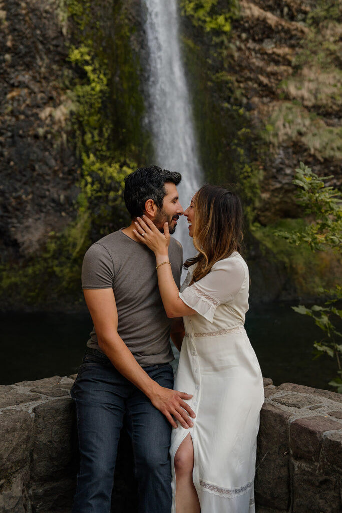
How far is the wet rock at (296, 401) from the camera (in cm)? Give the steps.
Opposite edges: (274, 397), (316, 403)
Real size ≈ 20.8 cm
Apparent size = √((316 − 274)² + (403 − 397)²) = 42 px
Focal length ≈ 470 px
Depth = focal length × real size ÷ apparent size = 470 × 20.8 ÷ 42 = 232.8 cm
